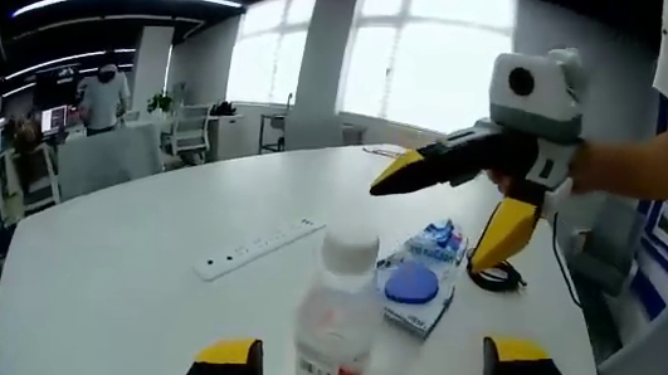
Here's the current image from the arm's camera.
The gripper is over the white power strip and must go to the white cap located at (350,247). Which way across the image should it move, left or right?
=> right
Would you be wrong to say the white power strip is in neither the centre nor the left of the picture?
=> yes
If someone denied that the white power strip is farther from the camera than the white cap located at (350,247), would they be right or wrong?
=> wrong
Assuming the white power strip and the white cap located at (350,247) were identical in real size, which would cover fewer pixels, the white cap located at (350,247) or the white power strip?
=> the white power strip
